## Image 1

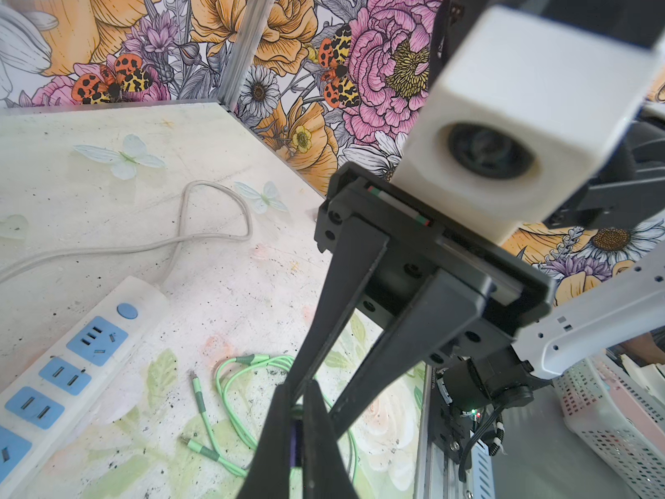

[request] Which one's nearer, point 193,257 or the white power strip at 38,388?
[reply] the white power strip at 38,388
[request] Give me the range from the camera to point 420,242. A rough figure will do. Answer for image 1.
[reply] about 12 cm
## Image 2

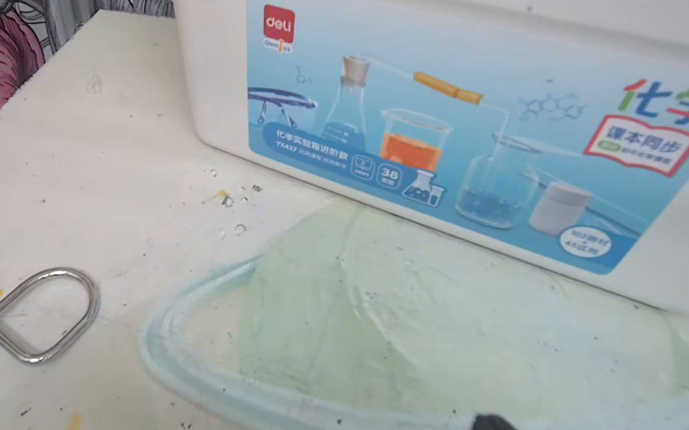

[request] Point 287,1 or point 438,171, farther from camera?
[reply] point 438,171
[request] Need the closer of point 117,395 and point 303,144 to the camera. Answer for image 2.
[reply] point 117,395
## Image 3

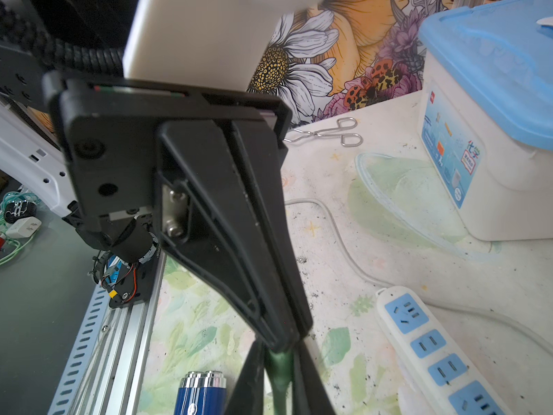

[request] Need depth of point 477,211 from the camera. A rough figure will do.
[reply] about 30 cm
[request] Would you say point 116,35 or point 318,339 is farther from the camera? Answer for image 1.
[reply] point 116,35
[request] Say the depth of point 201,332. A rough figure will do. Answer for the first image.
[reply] about 32 cm
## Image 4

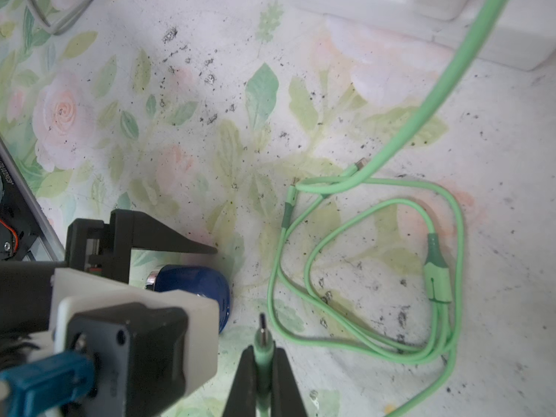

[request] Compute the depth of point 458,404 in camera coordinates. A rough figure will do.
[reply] about 16 cm
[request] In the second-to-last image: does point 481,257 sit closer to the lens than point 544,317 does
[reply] no
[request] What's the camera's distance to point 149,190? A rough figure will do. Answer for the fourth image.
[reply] about 24 cm
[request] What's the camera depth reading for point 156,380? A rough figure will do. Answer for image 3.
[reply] about 31 cm
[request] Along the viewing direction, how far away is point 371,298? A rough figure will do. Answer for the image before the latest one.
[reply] about 31 cm
